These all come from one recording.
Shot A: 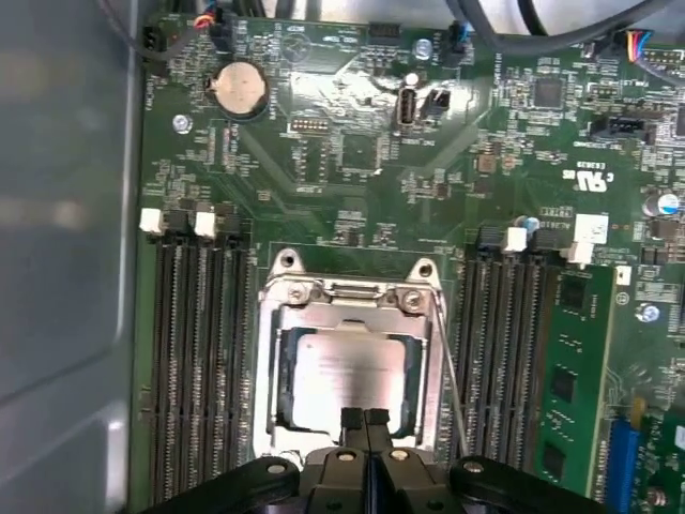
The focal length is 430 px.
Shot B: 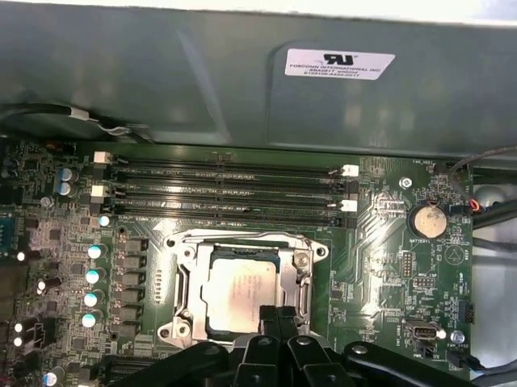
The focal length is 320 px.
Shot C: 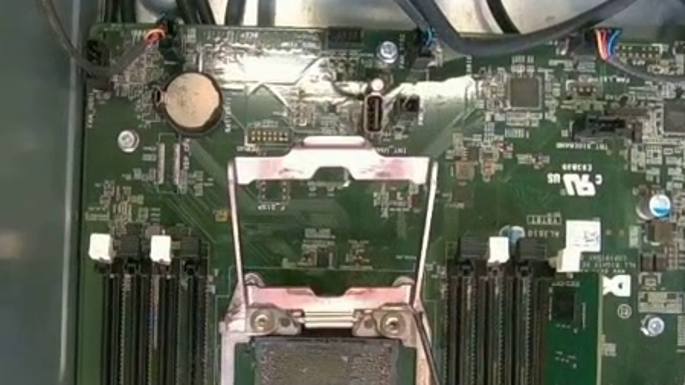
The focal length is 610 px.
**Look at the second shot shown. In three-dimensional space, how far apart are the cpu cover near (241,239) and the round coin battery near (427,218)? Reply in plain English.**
I get 12cm.

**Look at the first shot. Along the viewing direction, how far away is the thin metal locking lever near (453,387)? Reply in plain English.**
Looks like 17cm.

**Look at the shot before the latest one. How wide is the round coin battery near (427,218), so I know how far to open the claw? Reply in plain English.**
That'd be about 2cm.

